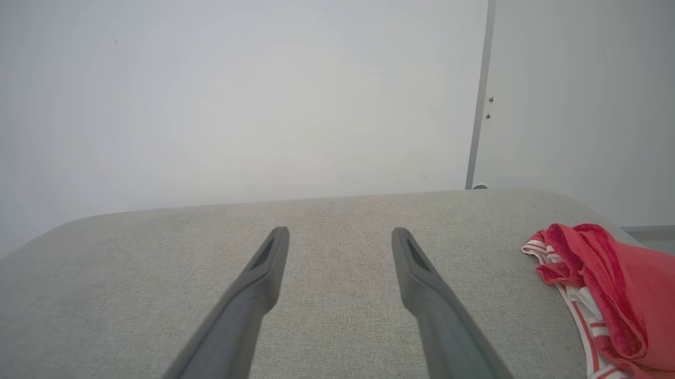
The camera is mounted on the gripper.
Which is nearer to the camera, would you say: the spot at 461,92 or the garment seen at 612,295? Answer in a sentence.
The closer one is the garment seen at 612,295.
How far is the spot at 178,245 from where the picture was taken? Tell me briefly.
15.6 in, roughly.
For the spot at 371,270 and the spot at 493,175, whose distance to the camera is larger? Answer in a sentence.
The spot at 493,175 is further.
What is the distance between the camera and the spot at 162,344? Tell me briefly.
9.9 in or so.
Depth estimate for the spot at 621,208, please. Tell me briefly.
Looks like 25.7 in.
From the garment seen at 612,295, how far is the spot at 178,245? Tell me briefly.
Roughly 20.0 in in a straight line.
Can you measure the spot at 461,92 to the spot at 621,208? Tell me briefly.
Approximately 21.8 in.
